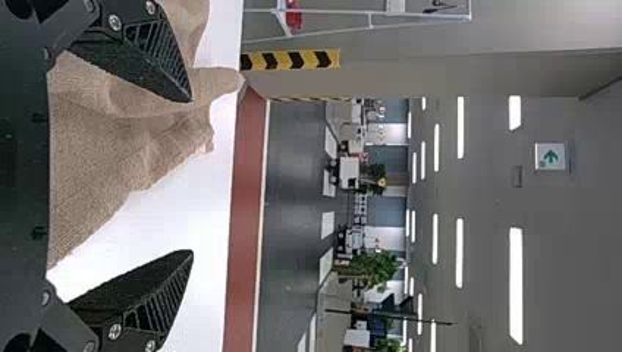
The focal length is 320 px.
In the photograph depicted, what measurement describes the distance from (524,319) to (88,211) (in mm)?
4206

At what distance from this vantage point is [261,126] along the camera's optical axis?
306.1cm

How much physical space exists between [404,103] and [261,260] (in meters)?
8.564

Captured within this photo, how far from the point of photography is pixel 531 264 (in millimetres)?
3274

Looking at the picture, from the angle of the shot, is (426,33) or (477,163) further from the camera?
(477,163)

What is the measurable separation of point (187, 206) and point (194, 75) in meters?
0.178

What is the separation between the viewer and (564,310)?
2.704 meters

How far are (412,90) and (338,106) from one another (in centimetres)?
458.2

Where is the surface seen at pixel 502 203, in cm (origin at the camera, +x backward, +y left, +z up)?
(-410.6, -242.1, -37.0)

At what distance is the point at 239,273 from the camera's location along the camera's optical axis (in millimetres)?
2650

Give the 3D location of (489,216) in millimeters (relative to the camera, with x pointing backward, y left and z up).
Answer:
(-4524, -2477, -596)

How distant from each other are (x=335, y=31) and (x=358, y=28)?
0.496ft

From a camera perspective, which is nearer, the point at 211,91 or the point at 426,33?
the point at 211,91

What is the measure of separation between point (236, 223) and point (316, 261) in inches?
149.67

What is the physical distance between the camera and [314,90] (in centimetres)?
270.7

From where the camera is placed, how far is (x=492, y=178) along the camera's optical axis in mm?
4493

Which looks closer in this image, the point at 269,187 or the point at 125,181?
the point at 125,181

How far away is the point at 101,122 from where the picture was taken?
0.294 metres

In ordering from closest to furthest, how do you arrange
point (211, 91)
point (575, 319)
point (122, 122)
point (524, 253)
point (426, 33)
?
point (122, 122), point (211, 91), point (426, 33), point (575, 319), point (524, 253)

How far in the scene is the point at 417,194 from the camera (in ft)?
32.447

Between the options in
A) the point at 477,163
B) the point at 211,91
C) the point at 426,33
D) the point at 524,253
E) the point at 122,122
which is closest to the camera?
the point at 122,122

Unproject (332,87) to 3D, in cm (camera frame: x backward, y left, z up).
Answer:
(-261.1, -13.5, 71.6)

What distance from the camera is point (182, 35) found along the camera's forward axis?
41.0 centimetres
